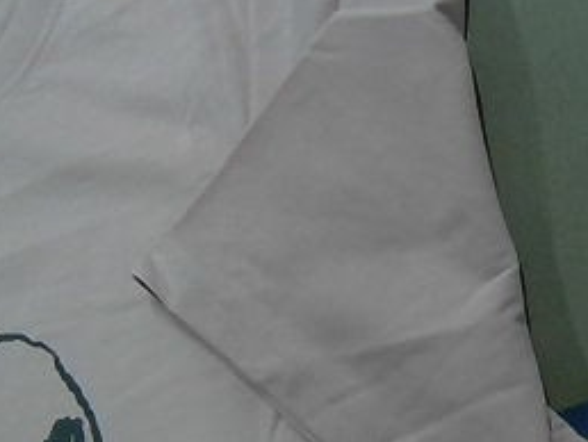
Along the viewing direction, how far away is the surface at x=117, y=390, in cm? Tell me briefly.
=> From the viewpoint of this photo, the surface at x=117, y=390 is 38.1 cm away.
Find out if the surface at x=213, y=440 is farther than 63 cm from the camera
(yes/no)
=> No.
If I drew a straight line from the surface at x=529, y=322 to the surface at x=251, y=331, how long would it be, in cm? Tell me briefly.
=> The Euclidean distance from the surface at x=529, y=322 to the surface at x=251, y=331 measures 9.5 cm.
